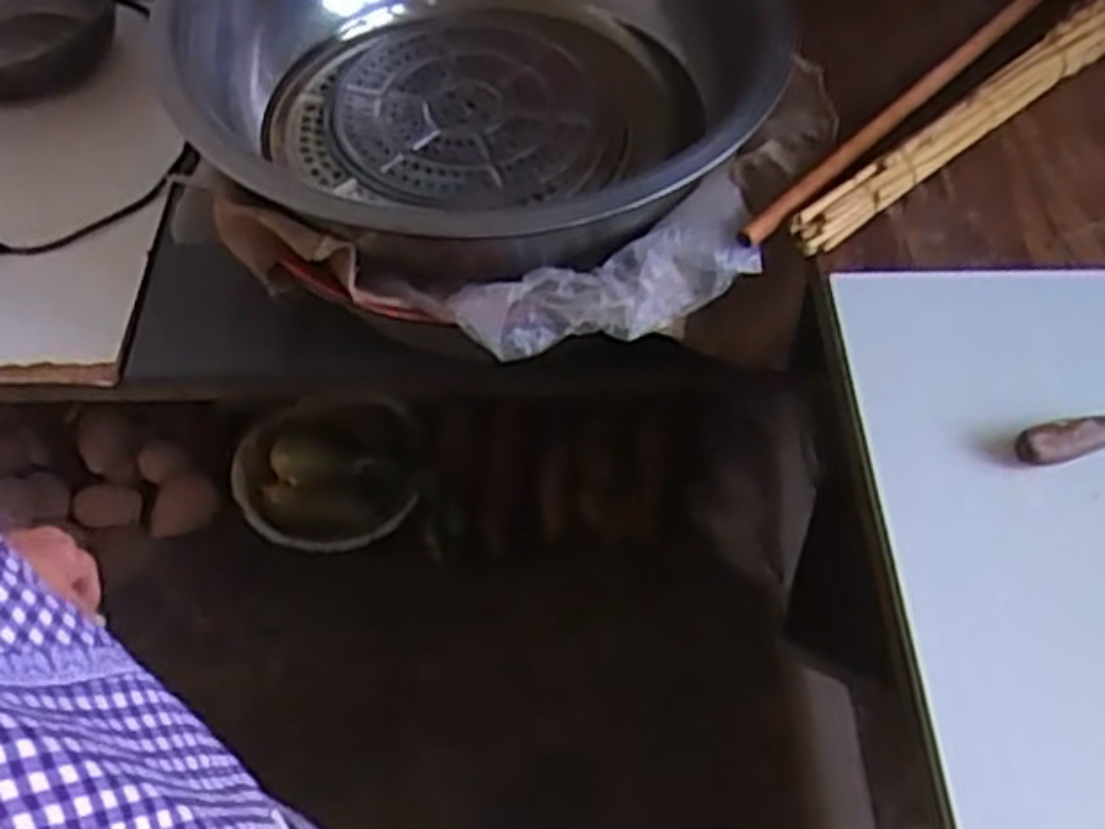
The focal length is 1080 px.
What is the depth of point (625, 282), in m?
0.84
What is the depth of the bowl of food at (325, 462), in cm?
148.8
